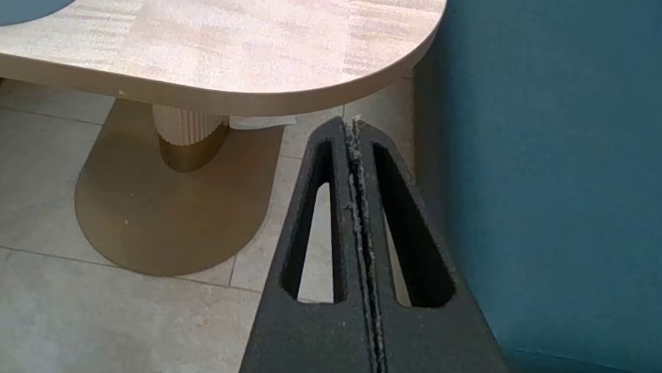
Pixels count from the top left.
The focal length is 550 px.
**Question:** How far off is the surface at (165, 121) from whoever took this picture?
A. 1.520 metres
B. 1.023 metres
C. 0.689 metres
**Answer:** B

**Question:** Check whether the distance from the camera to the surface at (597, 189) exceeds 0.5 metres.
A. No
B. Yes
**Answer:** B

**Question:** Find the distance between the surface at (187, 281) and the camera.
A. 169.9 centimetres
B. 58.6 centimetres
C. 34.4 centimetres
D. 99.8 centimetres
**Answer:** D

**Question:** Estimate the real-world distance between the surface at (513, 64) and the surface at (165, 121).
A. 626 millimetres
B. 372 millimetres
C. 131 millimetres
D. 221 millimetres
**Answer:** A

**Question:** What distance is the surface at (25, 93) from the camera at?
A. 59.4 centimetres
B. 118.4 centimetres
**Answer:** B

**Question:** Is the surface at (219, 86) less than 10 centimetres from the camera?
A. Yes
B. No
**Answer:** B

